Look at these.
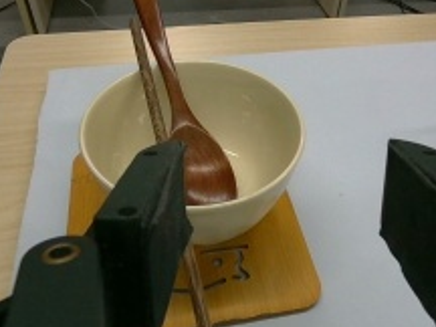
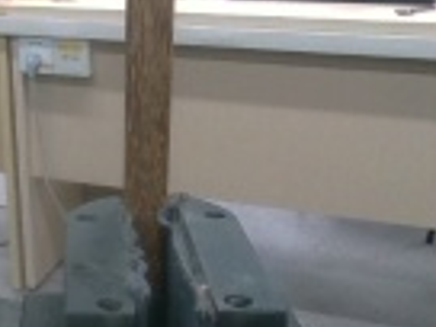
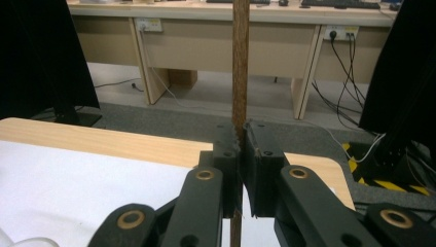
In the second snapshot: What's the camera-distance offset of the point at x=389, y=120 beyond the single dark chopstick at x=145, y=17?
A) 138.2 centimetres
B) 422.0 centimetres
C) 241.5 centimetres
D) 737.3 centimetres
A)
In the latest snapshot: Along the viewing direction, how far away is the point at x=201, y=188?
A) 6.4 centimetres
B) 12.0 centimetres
A)
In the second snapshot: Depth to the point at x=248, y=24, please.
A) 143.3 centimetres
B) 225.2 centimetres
A)
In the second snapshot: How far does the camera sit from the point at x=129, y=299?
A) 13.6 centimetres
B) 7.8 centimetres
B)
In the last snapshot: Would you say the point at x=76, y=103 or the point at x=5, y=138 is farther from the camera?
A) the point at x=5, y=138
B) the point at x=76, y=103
B)
